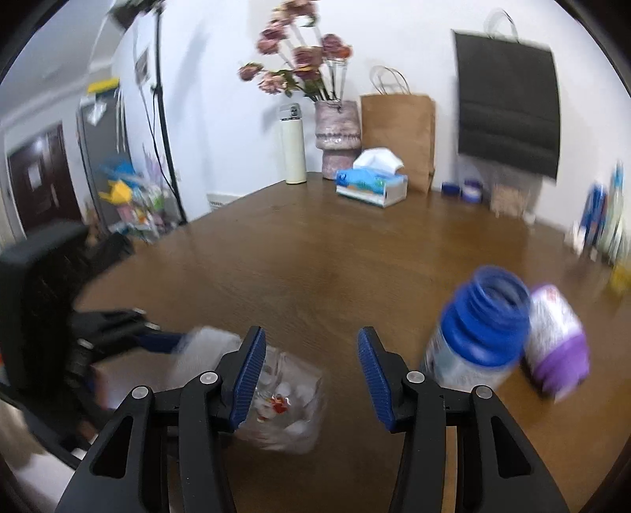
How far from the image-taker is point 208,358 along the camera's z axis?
0.13 m

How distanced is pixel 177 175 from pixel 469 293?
173.5 centimetres

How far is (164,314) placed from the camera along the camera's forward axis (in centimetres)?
24.6

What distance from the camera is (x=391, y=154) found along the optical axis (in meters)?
0.48

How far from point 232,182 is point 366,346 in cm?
118.0

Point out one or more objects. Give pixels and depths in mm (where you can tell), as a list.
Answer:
- tissue box (370,185): 465 mm
- purple-capped jar (556,347)
- blue jar (477,331): 102 mm
- cup (284,410): 148 mm

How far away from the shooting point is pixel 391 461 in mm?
114

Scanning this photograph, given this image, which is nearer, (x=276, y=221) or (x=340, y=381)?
(x=340, y=381)

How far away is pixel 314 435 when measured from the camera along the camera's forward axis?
0.14 metres

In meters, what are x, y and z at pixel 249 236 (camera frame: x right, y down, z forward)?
(-0.106, -0.053, 0.397)

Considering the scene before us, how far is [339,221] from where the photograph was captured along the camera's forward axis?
0.42m

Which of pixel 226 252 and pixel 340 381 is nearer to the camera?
pixel 340 381

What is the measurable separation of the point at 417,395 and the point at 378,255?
10.53 inches

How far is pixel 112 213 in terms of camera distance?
181.6 cm

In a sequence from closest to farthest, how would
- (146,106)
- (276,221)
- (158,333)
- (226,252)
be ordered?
(158,333) → (226,252) → (276,221) → (146,106)

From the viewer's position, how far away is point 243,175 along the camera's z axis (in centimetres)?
103.3

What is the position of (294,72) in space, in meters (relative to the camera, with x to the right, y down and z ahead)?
(-0.043, -0.483, 0.456)

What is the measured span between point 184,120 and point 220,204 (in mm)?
571
